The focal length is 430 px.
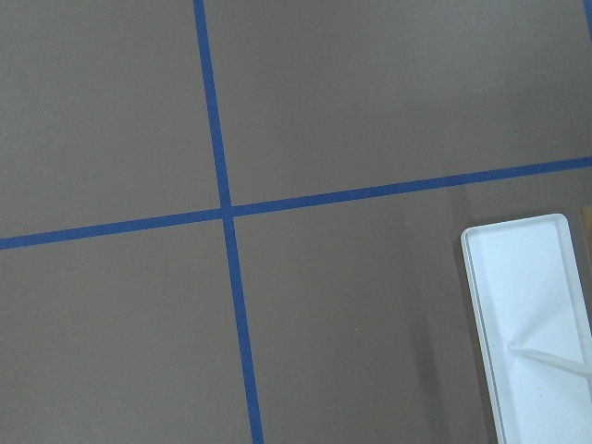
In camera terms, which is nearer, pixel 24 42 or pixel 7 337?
pixel 7 337

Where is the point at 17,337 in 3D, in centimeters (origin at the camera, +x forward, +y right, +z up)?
(38.3, -25.0, -10.1)

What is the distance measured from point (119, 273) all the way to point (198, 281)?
0.235ft

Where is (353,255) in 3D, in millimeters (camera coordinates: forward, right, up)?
(408, 54, -30)

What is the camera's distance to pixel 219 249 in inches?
15.80

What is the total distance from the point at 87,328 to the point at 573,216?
47.5cm

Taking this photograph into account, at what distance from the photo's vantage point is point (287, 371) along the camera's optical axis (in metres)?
0.395

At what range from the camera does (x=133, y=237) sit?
398 millimetres

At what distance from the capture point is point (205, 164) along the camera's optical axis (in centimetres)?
40.8

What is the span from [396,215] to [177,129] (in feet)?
0.738

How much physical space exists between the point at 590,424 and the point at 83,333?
0.480 m

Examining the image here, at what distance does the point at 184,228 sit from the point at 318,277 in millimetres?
134

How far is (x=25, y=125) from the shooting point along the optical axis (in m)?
0.401

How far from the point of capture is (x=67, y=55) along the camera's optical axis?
0.409m

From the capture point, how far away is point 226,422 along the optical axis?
38.7 cm

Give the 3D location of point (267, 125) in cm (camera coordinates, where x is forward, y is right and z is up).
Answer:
(41.5, -2.8, 9.6)

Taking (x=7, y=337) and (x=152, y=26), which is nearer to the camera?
(x=7, y=337)

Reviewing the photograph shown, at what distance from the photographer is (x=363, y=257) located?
1.340 ft

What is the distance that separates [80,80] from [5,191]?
12.4 cm

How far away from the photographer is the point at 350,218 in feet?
1.349
